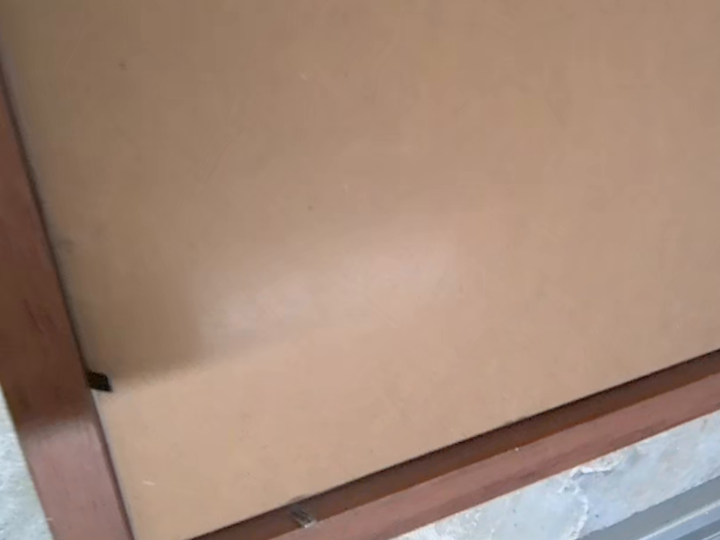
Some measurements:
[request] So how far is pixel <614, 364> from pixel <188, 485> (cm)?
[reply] 13 cm
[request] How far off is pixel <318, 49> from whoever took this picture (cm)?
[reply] 13 cm
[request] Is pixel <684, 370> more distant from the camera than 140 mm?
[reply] yes
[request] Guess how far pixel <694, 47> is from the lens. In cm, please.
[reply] 17 cm
